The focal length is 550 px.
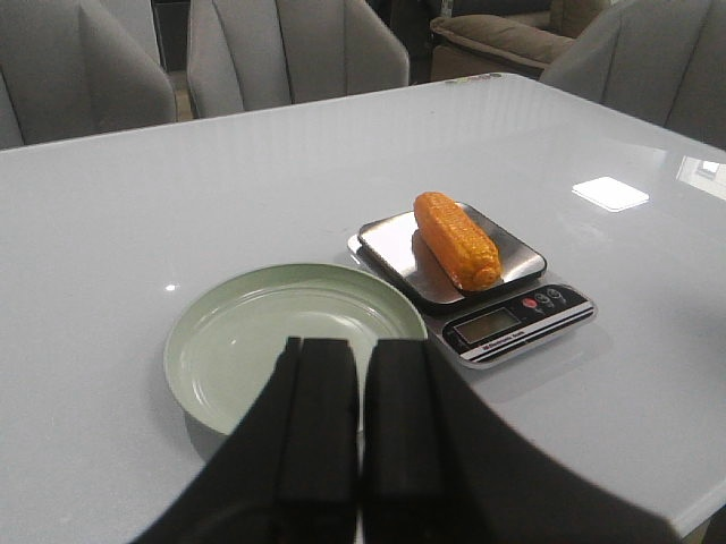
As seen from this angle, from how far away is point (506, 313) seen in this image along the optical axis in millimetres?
465

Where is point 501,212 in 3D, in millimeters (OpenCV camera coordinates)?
(163, -41, 659)

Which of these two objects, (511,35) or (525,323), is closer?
(525,323)

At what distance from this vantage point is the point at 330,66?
1242mm

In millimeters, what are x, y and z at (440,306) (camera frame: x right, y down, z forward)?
(63, 49, 453)

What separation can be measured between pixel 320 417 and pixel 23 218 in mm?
660

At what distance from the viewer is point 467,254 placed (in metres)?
0.447

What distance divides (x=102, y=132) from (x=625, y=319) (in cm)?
94.3

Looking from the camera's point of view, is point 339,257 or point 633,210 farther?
point 633,210

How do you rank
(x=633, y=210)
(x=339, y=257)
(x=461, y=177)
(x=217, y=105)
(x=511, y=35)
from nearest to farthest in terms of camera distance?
(x=339, y=257) < (x=633, y=210) < (x=461, y=177) < (x=217, y=105) < (x=511, y=35)

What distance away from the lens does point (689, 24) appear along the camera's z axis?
40.40 inches

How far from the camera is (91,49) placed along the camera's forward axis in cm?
99.4

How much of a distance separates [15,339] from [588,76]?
3.395 feet

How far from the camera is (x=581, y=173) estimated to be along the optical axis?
752 mm

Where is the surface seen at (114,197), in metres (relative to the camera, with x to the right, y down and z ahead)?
(-0.298, -0.059, 0.669)

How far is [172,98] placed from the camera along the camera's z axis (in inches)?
40.32

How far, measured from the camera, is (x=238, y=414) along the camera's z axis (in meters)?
0.387

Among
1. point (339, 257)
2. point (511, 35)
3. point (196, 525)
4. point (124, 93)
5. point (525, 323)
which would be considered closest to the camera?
point (196, 525)

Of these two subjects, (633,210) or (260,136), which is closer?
(633,210)

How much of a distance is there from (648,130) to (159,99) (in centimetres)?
83.5

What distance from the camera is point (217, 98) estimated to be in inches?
43.22

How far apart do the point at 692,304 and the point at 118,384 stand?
502 mm

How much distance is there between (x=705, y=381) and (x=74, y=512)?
0.458 metres
